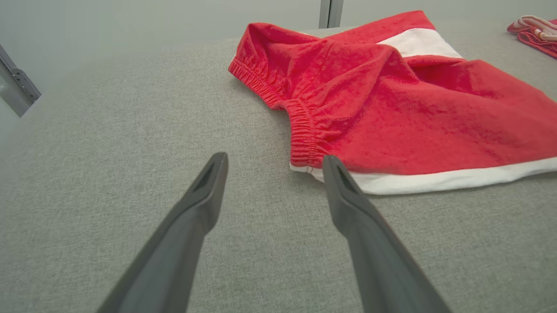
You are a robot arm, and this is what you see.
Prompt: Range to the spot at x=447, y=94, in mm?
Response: Roughly 205 mm from the viewpoint.

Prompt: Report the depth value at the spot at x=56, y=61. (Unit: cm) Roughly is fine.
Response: Depth: 67 cm.

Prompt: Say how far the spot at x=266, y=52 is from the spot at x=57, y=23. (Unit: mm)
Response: My estimate is 740 mm.

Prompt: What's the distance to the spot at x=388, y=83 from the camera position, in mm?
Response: It's about 209 mm away.

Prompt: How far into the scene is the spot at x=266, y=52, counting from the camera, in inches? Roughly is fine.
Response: Maybe 10 in.

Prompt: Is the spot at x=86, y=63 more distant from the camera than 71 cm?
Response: no

